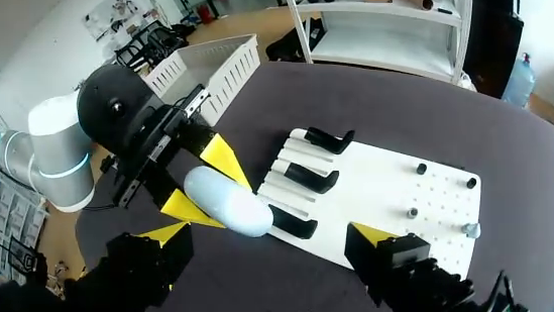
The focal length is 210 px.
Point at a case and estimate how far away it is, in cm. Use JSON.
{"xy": [228, 202], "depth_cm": 10.3}
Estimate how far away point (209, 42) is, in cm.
52.7
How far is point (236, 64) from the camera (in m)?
0.420
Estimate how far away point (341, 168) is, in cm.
26.9
